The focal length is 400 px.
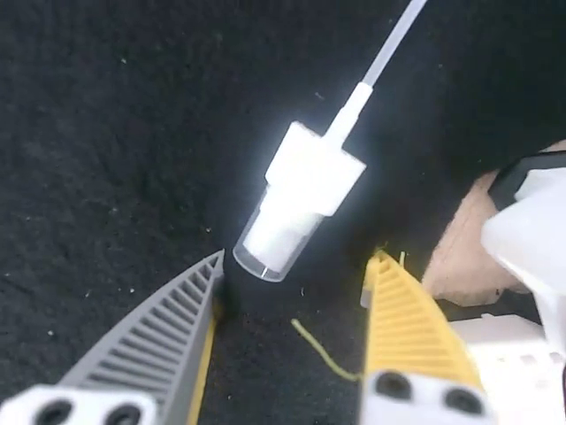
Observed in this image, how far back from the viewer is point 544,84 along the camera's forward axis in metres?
0.119

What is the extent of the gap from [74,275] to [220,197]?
0.189 feet

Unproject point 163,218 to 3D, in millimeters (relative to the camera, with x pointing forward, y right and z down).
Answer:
(132, -36, 4)

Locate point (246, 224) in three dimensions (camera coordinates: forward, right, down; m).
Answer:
(0.131, -0.009, 0.006)

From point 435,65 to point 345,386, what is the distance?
0.358 ft

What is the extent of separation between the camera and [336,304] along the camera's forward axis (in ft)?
0.444

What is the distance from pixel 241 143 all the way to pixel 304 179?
2.6 cm

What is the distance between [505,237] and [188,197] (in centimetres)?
9.0

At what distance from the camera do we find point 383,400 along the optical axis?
74 millimetres

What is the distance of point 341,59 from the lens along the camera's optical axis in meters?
0.120

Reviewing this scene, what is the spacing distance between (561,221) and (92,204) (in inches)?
5.11

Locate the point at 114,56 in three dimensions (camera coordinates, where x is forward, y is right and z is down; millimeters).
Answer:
(123, -48, -46)

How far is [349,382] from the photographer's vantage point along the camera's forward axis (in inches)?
5.56

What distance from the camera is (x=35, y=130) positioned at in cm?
12.8

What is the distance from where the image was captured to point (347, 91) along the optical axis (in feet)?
0.400

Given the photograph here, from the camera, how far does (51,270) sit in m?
0.137

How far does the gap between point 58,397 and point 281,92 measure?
0.095 m

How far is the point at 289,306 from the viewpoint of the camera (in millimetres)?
136
